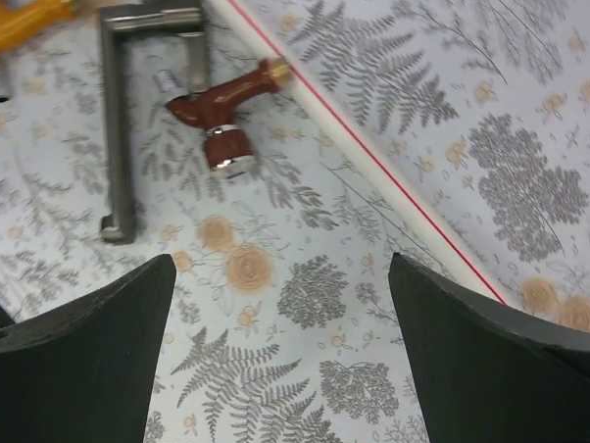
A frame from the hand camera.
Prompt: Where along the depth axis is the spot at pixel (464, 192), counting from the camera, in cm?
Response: Maybe 33.3 cm.

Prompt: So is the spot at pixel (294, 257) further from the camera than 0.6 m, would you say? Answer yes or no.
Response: no

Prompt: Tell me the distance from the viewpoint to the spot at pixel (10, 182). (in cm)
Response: About 32.1 cm from the camera.

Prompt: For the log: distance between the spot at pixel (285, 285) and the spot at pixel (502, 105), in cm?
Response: About 24.4 cm, straight-line.

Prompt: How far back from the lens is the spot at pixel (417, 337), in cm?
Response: 12.0 cm.

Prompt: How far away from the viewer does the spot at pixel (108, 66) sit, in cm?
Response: The depth is 30.1 cm.

